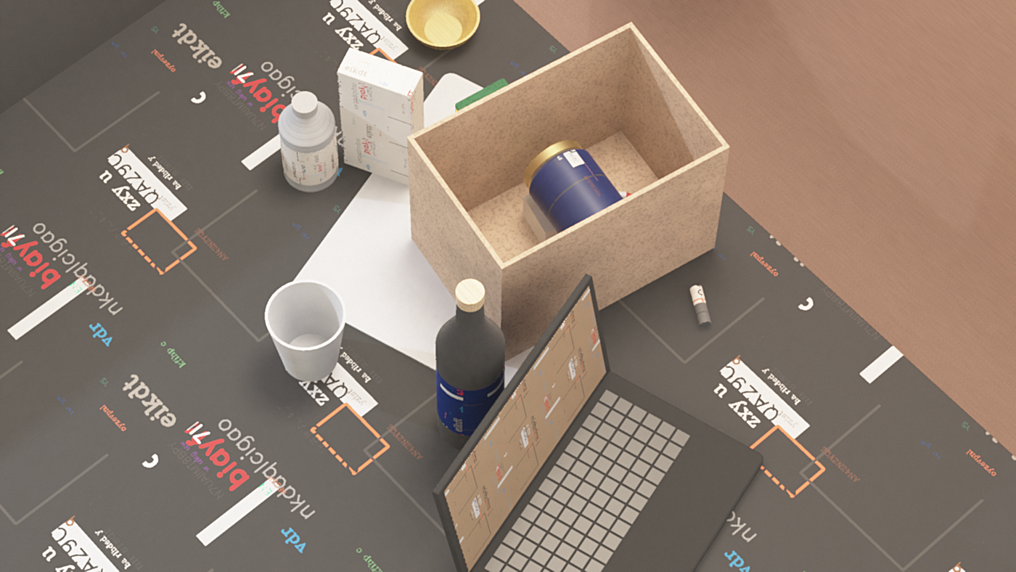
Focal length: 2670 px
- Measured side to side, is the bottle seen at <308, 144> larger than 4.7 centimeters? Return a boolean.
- true
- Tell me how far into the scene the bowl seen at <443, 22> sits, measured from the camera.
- around 332 centimeters
